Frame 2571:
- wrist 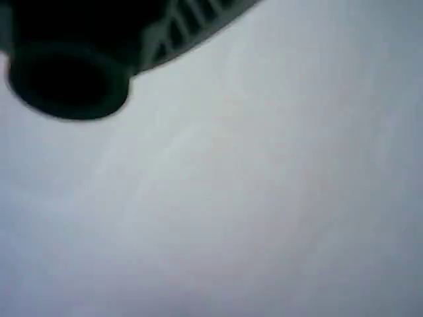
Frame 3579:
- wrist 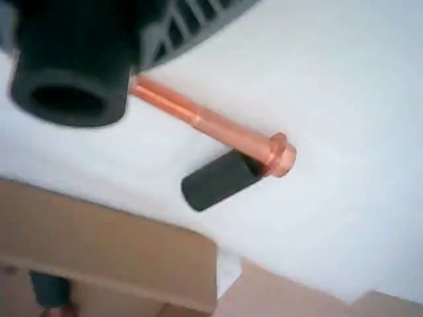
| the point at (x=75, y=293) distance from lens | 20 cm |
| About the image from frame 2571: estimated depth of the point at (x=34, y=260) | 25 cm |
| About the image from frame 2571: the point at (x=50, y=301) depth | 26 cm |
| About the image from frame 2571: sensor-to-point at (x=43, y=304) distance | 25 cm |
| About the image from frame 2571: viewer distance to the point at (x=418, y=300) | 28 cm |
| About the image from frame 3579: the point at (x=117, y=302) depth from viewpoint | 20 cm |
